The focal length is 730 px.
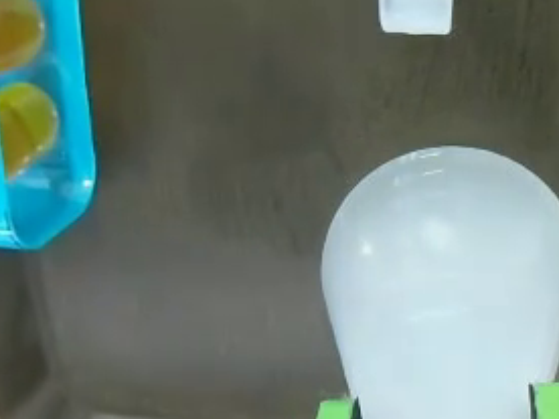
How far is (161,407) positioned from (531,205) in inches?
7.20

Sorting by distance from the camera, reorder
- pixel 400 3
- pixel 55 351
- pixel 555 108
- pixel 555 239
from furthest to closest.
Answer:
pixel 55 351 > pixel 555 108 > pixel 555 239 > pixel 400 3

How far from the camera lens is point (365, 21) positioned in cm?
22.4

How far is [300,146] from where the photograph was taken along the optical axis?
244mm

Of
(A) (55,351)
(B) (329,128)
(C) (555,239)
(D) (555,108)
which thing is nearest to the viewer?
(C) (555,239)

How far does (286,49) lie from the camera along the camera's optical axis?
23.3cm

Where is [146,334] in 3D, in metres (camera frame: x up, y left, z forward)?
(-0.050, 0.054, 0.291)

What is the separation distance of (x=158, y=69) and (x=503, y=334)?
14.7 centimetres

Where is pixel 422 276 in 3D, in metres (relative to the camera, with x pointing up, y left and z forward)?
(-0.016, -0.035, 0.176)

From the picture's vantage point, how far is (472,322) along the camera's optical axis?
0.522 feet

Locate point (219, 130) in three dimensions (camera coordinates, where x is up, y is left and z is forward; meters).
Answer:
(0.027, 0.021, 0.249)

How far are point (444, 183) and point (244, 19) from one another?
8.4cm

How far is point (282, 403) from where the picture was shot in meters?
0.290

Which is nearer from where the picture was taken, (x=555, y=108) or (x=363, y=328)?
(x=363, y=328)

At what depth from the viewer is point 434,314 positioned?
0.162 m

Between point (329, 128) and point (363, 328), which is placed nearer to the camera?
point (363, 328)

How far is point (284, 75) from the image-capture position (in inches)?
9.30

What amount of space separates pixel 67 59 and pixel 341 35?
0.091 metres

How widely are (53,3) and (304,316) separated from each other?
0.143 m

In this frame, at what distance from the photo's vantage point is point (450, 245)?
0.602 feet

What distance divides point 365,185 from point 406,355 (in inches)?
3.11

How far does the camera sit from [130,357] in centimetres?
29.8

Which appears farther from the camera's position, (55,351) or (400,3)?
(55,351)
